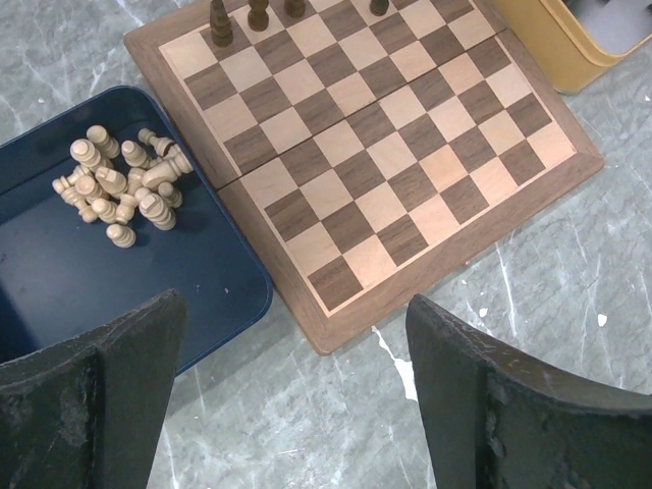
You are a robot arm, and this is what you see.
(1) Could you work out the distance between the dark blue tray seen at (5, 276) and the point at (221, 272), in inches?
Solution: About 6 in, straight-line.
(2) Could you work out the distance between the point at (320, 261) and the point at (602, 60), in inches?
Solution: About 11 in, straight-line.
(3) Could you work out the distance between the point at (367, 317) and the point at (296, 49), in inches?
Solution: About 9 in, straight-line.
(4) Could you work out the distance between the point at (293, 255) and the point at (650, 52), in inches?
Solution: About 16 in, straight-line.
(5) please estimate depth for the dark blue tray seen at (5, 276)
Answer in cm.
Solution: 31 cm.
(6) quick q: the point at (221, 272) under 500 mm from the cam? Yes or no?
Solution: Yes
